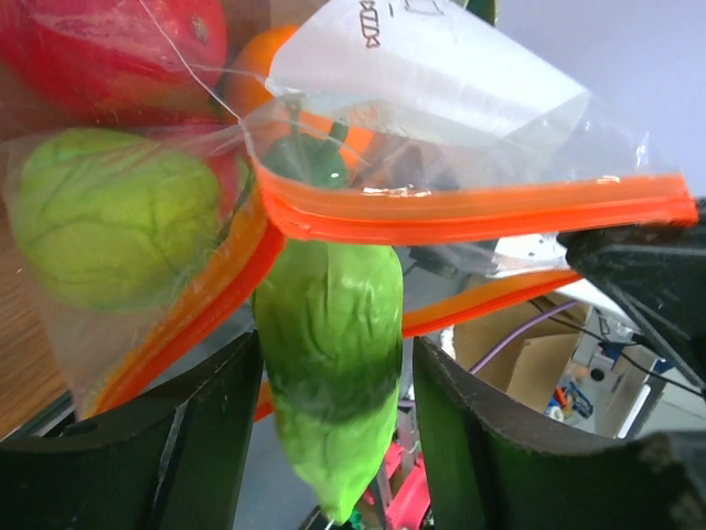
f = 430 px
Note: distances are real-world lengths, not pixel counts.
The distance of point (595, 94) from point (335, 308) is about 61.4 cm.
The range from the camera to point (511, 287) is 14.9 cm.
The z-distance from the camera to point (335, 308) is 10.9 cm.
The distance separating point (172, 489) and point (134, 446) is roughly 1.8 cm.
Between point (375, 446) and point (511, 287), the distance is 7.0 cm.
Point (134, 446) appears at a camera distance of 6.1 cm.
